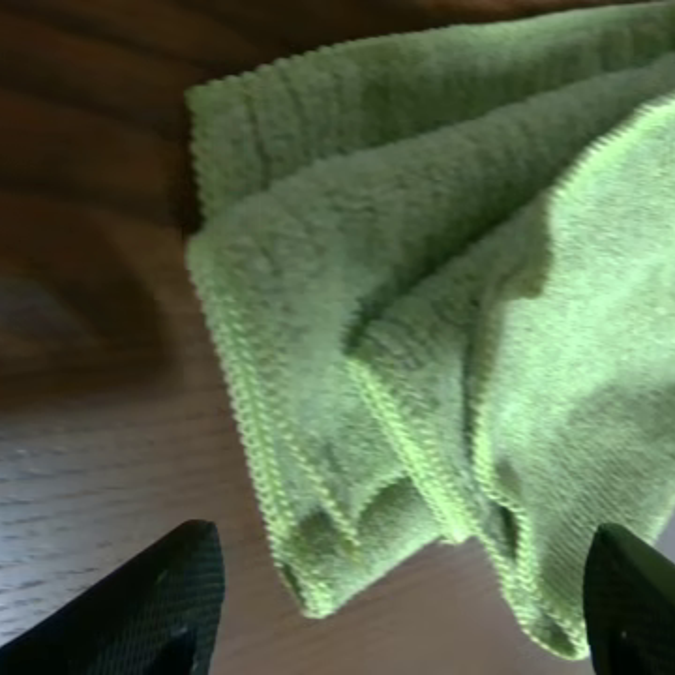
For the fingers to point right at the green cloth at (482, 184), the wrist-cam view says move up.
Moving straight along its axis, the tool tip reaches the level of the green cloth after 4.8 cm.
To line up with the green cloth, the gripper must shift right.
